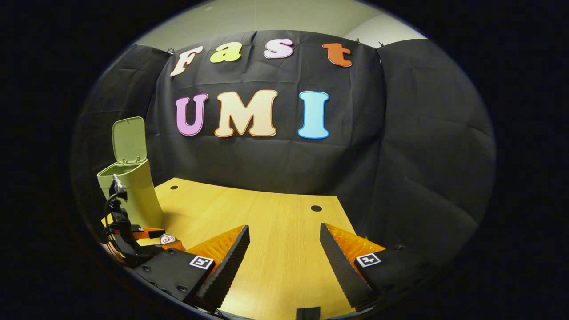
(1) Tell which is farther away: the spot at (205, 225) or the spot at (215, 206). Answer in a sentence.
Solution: Of the spot at (205, 225) and the spot at (215, 206), the one with the larger depth is the spot at (215, 206).
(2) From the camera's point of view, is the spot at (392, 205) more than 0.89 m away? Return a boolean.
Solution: False
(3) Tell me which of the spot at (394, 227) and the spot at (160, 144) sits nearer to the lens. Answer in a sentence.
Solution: In the depth comparison of the spot at (394, 227) and the spot at (160, 144), the closer one is the spot at (394, 227).
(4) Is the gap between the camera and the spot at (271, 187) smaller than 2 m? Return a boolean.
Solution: True
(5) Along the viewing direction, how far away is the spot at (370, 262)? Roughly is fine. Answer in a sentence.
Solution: Relative to the camera, the spot at (370, 262) sits at a depth of 0.06 m.
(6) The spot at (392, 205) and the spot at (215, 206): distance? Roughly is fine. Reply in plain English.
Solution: Straight-line distance, the spot at (392, 205) to the spot at (215, 206): 0.88 m.
